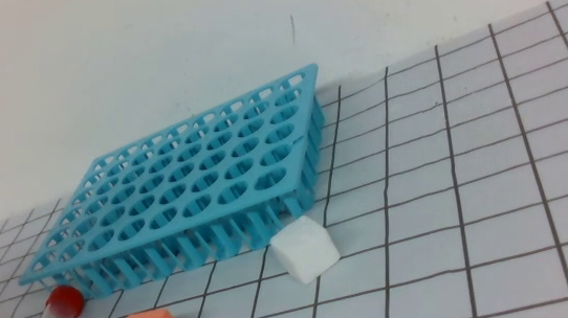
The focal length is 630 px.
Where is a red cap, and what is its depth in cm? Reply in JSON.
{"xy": [66, 300], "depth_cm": 53.5}
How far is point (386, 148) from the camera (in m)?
0.504
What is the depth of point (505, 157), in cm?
42.5
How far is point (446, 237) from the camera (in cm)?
39.4
